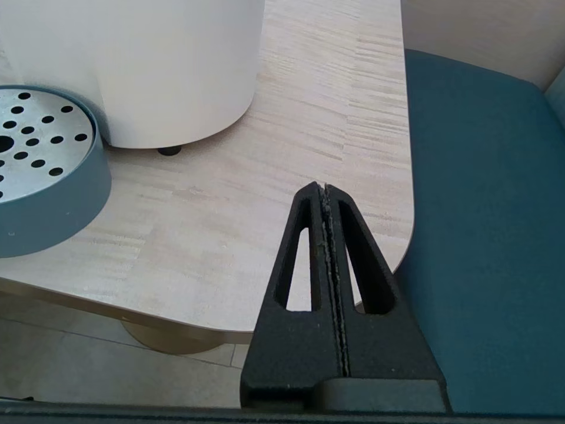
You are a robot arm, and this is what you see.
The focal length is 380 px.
- How much more depth does the spot at column 322, row 50 have than the spot at column 175, row 144?
- 16.7 centimetres
- Say how far the spot at column 194, row 361 is from the blue seat at column 508, row 247.
- 72.9 centimetres
- What's nearer the camera in this picture, the spot at column 194, row 361 or the blue seat at column 508, row 247?
- the blue seat at column 508, row 247
- how far is it the spot at column 212, row 29 to the spot at column 175, row 144
- 8.9 centimetres
- So how far away from us is the spot at column 212, row 29 in this picture?
- 25.2 centimetres
- Estimate, in the real 3D scene, the distance from the spot at column 189, row 291 to the spot at column 104, row 114.
- 13.9 centimetres
